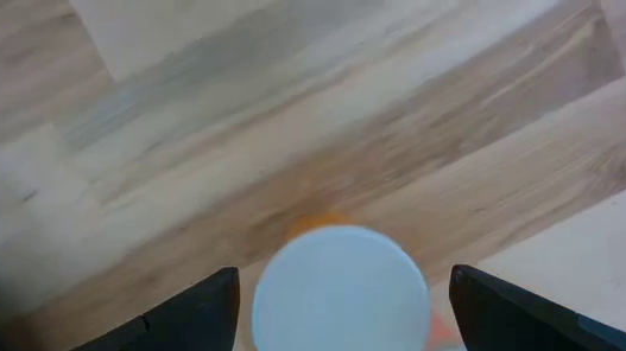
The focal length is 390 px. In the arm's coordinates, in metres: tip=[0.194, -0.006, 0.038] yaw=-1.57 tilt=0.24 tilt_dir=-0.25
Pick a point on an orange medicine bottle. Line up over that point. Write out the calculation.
Orange medicine bottle: at (340, 311)
Spot straight below the gripper: (345, 284)
Offset right in the picture ~ -0.004 m
Offset up in the picture ~ -0.002 m
Picture right, in the arm's axes = (cos(yaw), sin(yaw)) = (cos(-1.57), sin(-1.57)) = (0.001, -1.000)
Picture up, in the arm's axes = (-sin(yaw), cos(yaw)) = (1.000, 0.001)
Move = offset right * picture right + offset up * picture up = -0.004 * (0.001, -1.000) + (-0.002) * (1.000, 0.001) = (-0.002, 0.004) m
New position = tip + move = (0.194, -0.006) + (-0.002, 0.004) = (0.192, -0.002) m
Distance to move = sqrt((-0.002)**2 + 0.004**2) = 0.004 m
Lined up before moving (within 0.02 m)? 0.004 < 0.02, so yes
